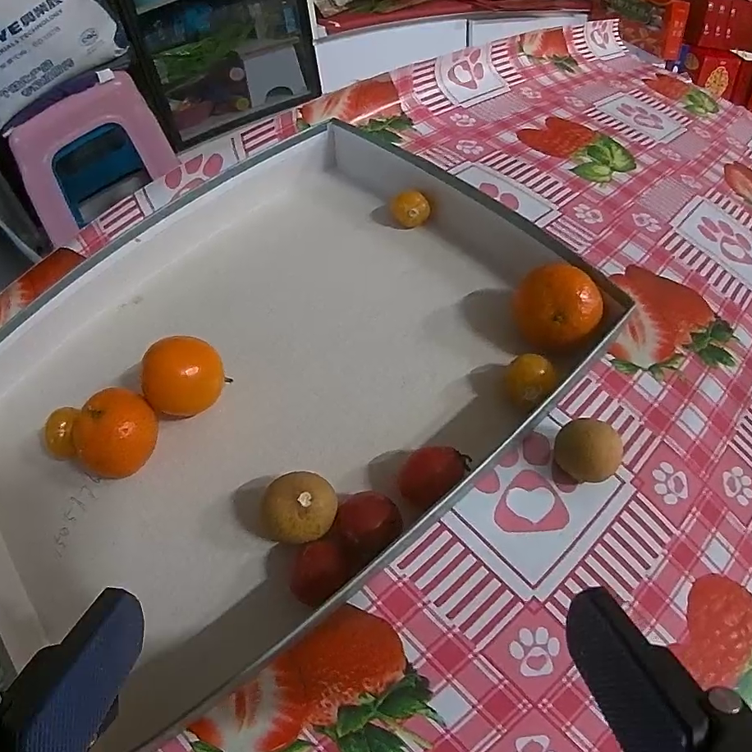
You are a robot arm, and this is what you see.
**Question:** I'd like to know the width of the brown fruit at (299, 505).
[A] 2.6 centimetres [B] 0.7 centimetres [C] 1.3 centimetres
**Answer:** [A]

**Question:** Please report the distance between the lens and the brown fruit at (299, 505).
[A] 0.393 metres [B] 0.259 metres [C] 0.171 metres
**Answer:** [C]

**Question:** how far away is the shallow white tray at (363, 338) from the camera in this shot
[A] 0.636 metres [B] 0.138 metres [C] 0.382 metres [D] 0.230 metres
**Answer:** [D]

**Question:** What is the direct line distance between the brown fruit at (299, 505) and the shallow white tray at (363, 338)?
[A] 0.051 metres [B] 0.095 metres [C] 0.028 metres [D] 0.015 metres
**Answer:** [B]

